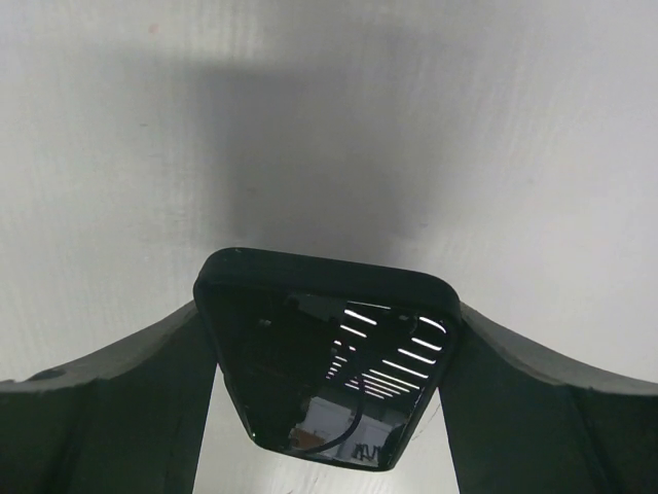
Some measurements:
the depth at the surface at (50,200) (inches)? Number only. 5.8
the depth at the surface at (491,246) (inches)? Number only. 6.8
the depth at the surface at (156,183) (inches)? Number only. 5.8
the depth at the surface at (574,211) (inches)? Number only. 6.6
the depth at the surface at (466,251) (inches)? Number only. 6.9
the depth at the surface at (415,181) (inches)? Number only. 6.1
